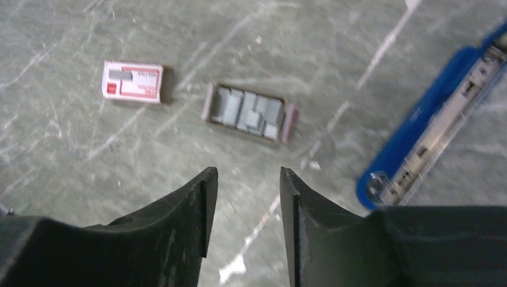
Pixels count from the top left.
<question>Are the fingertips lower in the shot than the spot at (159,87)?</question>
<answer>Yes.</answer>
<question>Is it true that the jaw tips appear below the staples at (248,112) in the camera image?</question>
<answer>Yes.</answer>
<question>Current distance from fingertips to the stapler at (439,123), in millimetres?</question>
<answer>Around 151 mm, I'd say.</answer>
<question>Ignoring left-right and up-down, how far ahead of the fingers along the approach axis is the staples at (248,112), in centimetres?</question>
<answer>9.3 cm in the pointing direction.</answer>
